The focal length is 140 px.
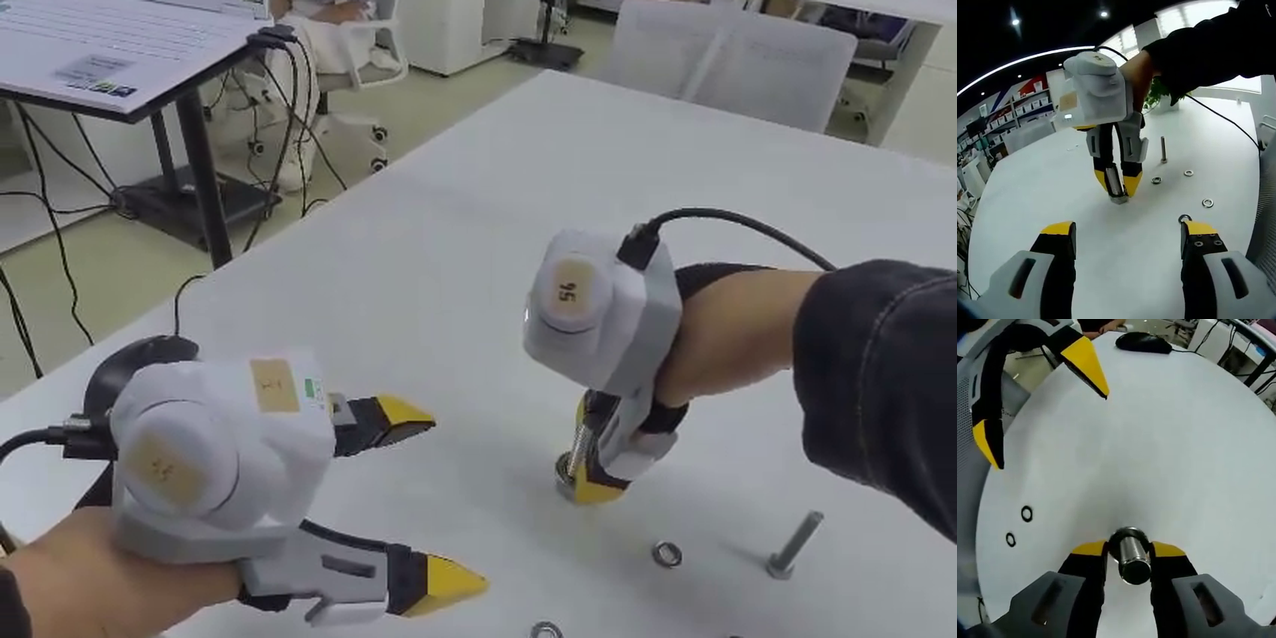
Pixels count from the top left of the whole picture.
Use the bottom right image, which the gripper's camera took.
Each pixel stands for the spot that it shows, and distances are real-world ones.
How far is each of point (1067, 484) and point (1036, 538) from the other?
0.074m

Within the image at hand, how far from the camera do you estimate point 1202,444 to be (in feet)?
0.483

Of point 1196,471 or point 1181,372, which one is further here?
point 1181,372

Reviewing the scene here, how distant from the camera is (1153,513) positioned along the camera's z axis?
0.440ft

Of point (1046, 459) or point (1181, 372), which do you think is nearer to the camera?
point (1046, 459)

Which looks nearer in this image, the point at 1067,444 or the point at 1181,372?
the point at 1067,444

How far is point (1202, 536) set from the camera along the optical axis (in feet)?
0.418

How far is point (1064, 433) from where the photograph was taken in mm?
152

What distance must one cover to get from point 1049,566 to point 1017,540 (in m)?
0.052

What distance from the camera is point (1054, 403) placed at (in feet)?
0.532

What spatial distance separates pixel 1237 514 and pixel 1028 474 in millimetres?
267

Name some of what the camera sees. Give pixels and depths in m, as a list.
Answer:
- large bolt [1131, 553]: 0.078 m

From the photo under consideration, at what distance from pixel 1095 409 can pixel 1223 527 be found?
0.213 m

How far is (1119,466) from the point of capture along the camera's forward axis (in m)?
0.144

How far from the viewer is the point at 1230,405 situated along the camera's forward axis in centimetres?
16.1

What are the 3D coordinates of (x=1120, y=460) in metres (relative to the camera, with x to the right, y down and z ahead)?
(0.004, -0.019, 0.145)

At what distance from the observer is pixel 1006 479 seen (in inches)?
5.69

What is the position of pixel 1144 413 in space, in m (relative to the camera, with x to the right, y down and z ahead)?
(0.033, -0.079, 0.155)
